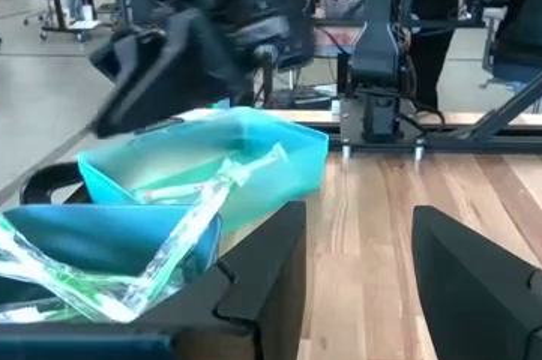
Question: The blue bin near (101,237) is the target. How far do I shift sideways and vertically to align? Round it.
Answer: Left 0.21 meters, then down 0.17 meters.

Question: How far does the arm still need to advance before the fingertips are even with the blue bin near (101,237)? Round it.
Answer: 0.29 meters.

